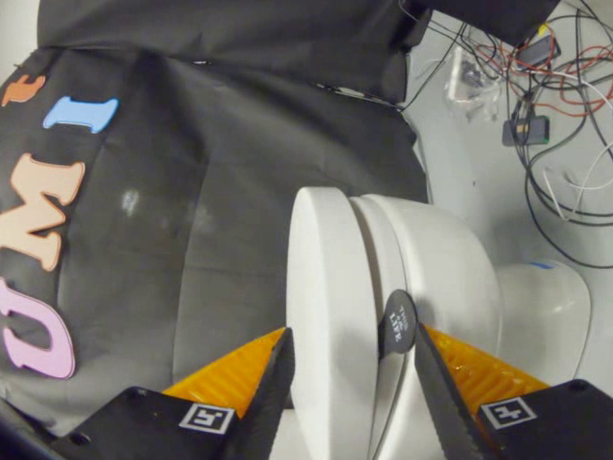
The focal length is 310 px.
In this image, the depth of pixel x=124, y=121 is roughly 84.0 centimetres.
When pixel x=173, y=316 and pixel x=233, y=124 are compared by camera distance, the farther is pixel x=233, y=124.
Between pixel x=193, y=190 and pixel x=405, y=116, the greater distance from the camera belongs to pixel x=405, y=116.
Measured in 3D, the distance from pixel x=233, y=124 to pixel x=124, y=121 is 39.0 centimetres.
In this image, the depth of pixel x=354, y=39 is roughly 92.7 centimetres.
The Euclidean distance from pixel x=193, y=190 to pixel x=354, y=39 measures 83.6 centimetres.
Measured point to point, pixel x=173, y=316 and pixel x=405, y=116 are 107.0 centimetres apart.
